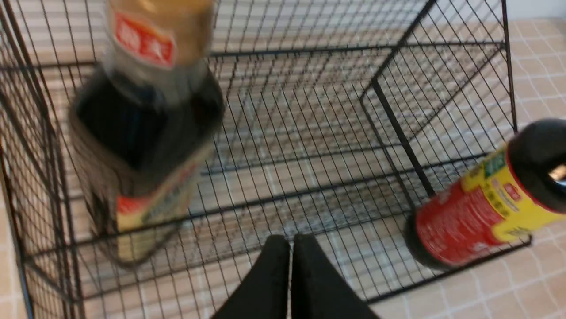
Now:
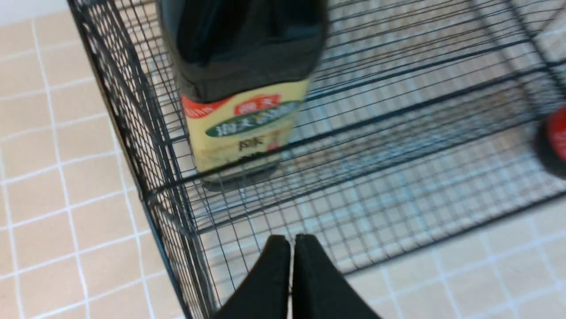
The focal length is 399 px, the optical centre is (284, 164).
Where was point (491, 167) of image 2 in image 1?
[373, 250]
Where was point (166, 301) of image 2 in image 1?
out of view
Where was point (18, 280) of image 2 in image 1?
out of view
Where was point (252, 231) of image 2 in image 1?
[141, 301]
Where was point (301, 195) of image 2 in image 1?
[197, 266]
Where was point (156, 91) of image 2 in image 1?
[59, 150]
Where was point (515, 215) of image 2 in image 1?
[391, 296]
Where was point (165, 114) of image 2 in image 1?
[65, 173]
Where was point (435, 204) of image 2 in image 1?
hidden
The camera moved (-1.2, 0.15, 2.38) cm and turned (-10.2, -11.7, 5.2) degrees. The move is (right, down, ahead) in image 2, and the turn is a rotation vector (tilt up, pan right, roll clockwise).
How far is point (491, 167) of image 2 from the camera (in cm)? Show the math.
Match in image 1: (373, 250)
Lens distortion: small
With the camera's turn undone = (373, 250) rotated by (10.2, 11.7, -5.2) degrees = (466, 168)
Shift in x = 466 − 491 = -25 px
Pixels from centre = 466 − 284 = 182 px
Depth = (focal length × move right − pixels from centre × move ahead) ÷ shift = (399 × (-1.2) − 182 × 2.38) ÷ (-25) = (-478.8 − 433.16) ÷ (-25) = -911.96 ÷ (-25) = 36.5 cm
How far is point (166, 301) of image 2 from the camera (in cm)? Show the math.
Match in image 1: out of view, so can't triangulate
Depth ≈ 32.4 cm
